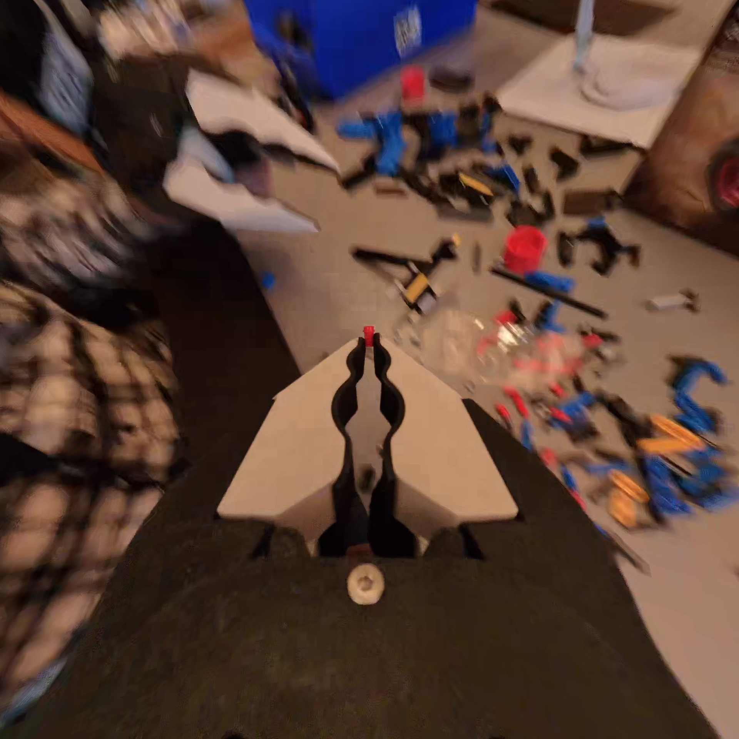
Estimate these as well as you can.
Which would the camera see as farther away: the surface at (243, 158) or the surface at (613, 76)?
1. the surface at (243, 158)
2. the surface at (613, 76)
2
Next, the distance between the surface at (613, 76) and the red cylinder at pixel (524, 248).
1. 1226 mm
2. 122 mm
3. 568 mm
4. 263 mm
4
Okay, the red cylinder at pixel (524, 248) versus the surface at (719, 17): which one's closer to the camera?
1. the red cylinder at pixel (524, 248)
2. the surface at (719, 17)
1
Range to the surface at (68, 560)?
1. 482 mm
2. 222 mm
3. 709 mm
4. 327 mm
2
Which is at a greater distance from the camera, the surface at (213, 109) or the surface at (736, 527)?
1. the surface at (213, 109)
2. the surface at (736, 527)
1
